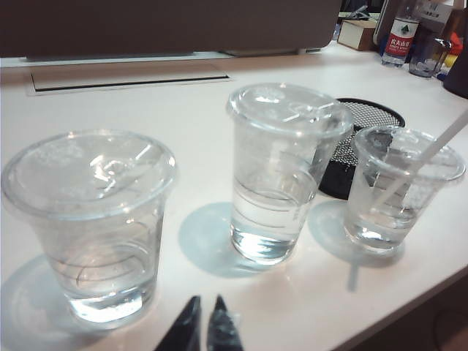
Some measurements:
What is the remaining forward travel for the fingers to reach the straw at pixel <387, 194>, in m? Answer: The straw at pixel <387, 194>: 0.19 m.
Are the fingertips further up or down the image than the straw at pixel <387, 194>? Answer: The fingertips are further down in the image.
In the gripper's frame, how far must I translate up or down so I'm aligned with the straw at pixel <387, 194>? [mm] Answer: It's 76 mm down.
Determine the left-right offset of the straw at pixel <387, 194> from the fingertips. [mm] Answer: Just about 137 mm to the right.
